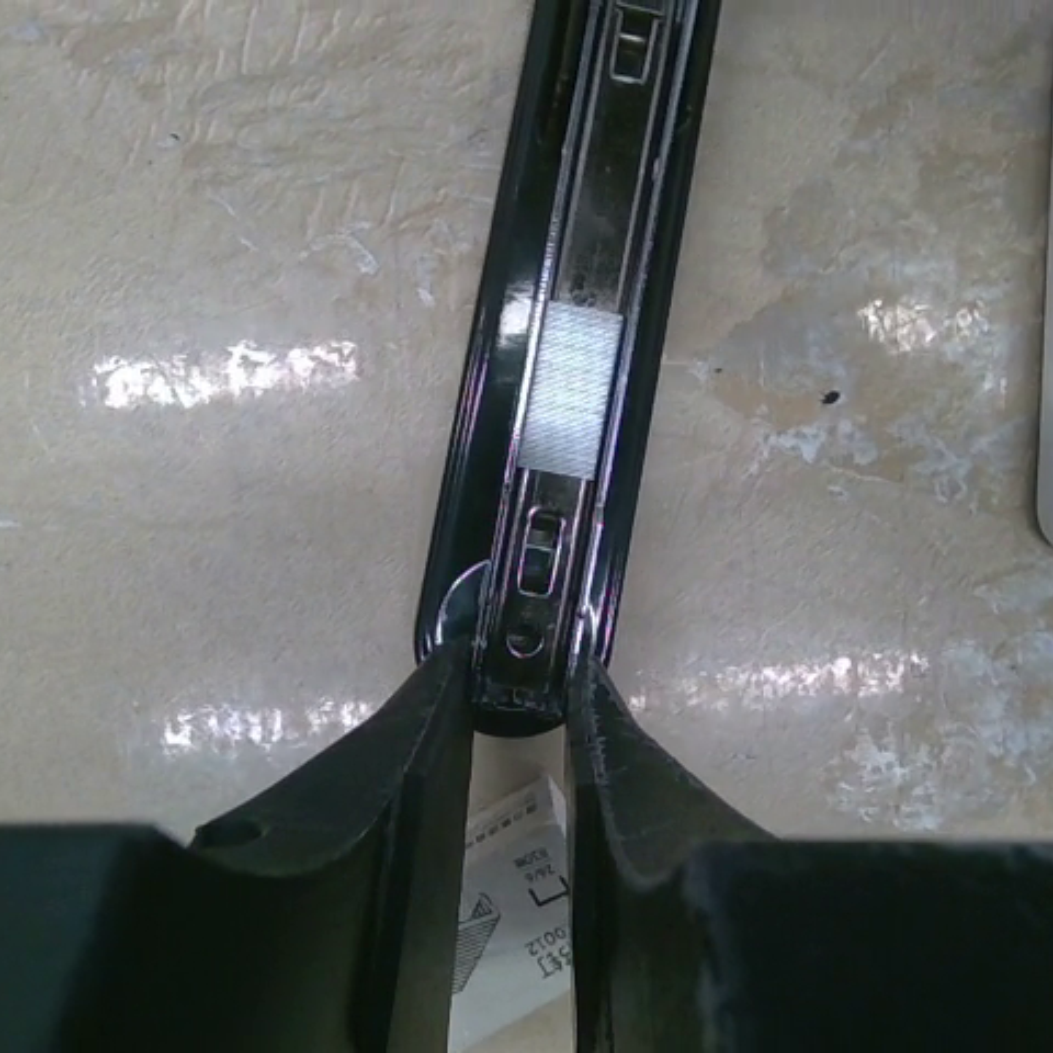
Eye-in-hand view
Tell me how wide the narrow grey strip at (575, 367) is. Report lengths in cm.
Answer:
Just about 1.3 cm.
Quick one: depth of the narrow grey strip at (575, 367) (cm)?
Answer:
Around 14.6 cm.
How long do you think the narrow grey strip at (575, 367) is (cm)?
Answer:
About 2.8 cm.
